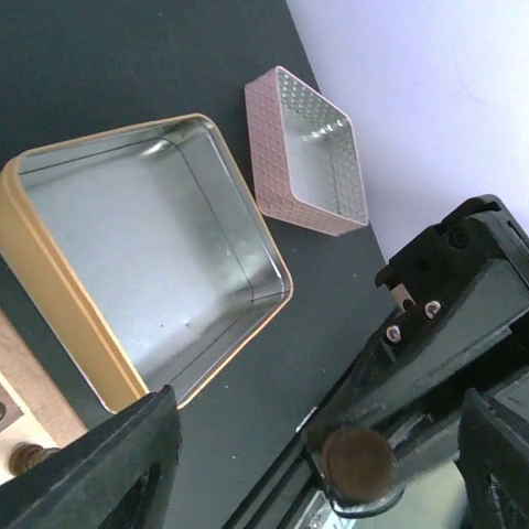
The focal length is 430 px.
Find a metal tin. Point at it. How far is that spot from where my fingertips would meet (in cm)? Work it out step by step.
Where the fingertips would meet: pixel (320, 416), depth ≈ 9.6 cm
Metal tin: pixel (131, 231), depth ≈ 34.4 cm
Forward = object depth - fingertip depth = 34.4 - 9.6 = 24.8 cm
Right of the fingertips ≈ -14.9 cm
Down from the fingertips ≈ -6.1 cm
Distance = √(forward² + right² + down²) = √(24.8² + (-14.9)² + (-6.1)²) = 29.6 cm
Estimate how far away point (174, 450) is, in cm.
9.4
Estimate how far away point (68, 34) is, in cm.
34.0
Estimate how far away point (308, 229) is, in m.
0.56
